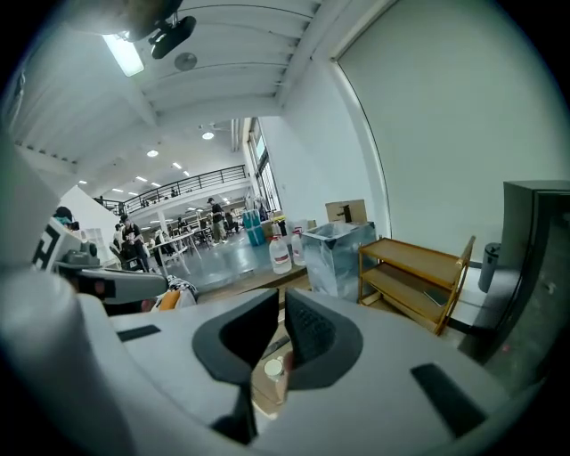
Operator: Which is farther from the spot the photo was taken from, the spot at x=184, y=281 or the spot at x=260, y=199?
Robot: The spot at x=260, y=199.
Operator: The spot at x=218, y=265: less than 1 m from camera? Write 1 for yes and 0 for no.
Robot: 0
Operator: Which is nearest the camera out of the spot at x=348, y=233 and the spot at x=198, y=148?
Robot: The spot at x=348, y=233.
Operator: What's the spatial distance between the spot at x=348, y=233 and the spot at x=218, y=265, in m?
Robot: 2.29 m.
